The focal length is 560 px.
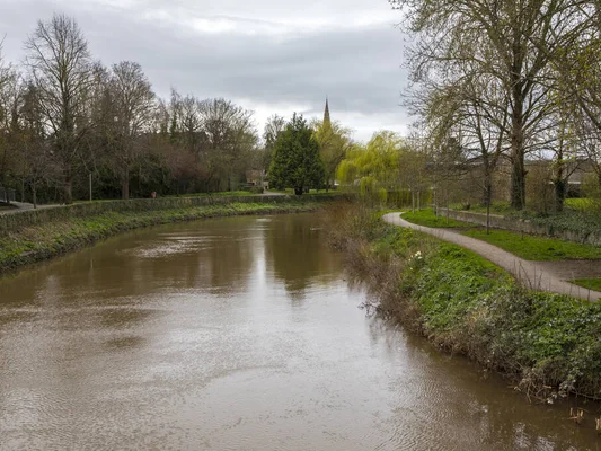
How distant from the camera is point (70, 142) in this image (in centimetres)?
3301

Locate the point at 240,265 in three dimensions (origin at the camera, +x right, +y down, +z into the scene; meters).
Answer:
(-2.22, 1.48, 20.64)

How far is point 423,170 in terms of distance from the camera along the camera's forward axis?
71.5ft

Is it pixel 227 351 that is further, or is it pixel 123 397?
pixel 227 351

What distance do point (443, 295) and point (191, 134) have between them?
1962 inches

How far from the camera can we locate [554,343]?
8174 mm

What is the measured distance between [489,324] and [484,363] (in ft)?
2.17

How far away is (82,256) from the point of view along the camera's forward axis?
918 inches

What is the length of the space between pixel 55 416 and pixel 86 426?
24.0 inches

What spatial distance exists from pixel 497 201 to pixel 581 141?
16.9 meters

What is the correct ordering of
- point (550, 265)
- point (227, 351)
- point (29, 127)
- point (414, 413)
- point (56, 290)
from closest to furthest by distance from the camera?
1. point (414, 413)
2. point (227, 351)
3. point (550, 265)
4. point (56, 290)
5. point (29, 127)

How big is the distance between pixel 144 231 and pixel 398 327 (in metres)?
25.4

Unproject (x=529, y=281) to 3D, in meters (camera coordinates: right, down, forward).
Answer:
(4.01, 0.98, 9.88)

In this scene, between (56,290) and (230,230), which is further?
(230,230)

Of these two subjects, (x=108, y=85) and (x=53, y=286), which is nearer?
(x=53, y=286)

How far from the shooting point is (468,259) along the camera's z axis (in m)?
13.0

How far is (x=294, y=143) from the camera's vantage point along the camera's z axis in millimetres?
56285

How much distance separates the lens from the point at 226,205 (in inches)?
1993

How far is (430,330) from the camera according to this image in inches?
428

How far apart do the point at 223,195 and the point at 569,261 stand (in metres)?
44.2

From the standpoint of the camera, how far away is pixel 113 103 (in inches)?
1411

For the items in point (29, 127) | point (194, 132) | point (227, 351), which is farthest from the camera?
point (194, 132)

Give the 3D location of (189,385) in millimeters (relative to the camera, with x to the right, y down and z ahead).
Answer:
(-1732, 2500, 8701)
